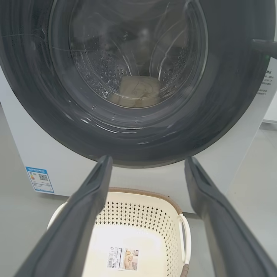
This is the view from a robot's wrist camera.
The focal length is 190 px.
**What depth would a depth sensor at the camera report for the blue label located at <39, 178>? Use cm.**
Close to 58.6 cm.

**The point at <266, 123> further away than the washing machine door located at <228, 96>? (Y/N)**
Y

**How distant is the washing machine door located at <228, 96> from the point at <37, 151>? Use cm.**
Around 48.6 cm, point to point.

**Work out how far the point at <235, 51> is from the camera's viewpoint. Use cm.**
Somewhere near 28.9 cm.

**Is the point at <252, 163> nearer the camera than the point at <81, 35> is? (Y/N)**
N

